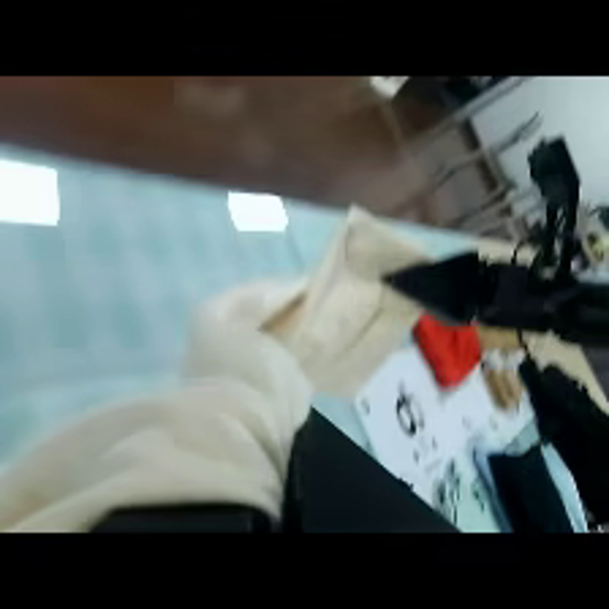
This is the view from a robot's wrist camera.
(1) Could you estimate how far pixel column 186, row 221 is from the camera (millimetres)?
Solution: roughly 803 millimetres
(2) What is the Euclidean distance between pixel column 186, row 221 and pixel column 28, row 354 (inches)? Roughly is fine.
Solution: roughly 12 inches
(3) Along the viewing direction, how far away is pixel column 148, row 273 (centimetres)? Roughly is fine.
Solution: roughly 70 centimetres
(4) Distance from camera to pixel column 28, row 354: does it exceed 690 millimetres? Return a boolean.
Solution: false
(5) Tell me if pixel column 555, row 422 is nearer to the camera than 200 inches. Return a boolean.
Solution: true
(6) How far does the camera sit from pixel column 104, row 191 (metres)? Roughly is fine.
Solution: roughly 0.71 metres
